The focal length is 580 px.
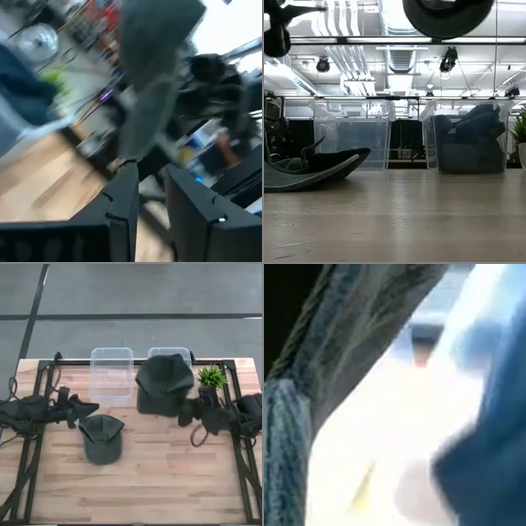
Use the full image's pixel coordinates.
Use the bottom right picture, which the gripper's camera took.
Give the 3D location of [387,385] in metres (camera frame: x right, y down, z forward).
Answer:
(-0.008, -0.008, 0.556)

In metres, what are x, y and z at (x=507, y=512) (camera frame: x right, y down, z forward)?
(0.058, 0.064, 0.336)

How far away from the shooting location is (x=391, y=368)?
57.0 centimetres

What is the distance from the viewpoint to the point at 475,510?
334mm

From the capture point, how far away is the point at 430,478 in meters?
0.334

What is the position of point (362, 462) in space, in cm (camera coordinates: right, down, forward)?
(-2.8, 5.8, 50.8)

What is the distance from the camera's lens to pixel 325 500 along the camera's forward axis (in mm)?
491

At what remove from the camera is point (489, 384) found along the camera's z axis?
0.372m

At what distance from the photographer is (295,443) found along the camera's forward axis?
75 millimetres

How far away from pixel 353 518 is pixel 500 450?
17.4cm

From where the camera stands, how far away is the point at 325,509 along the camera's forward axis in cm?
48.5

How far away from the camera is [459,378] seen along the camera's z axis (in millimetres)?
357

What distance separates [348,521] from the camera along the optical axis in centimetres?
47.3
